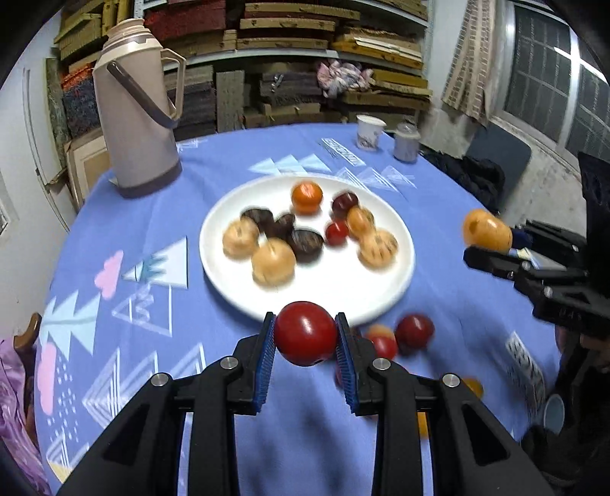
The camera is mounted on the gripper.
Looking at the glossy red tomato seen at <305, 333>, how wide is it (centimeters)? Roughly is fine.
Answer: Roughly 3 cm
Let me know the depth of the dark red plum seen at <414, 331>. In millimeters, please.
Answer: Roughly 189 mm
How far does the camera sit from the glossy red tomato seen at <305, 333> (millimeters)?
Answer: Roughly 100 mm
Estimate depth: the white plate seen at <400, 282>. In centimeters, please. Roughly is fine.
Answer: Roughly 23 cm
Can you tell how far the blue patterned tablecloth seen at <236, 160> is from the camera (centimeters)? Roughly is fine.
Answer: Roughly 47 cm
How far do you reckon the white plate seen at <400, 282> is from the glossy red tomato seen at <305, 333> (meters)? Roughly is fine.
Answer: Roughly 0.16 m
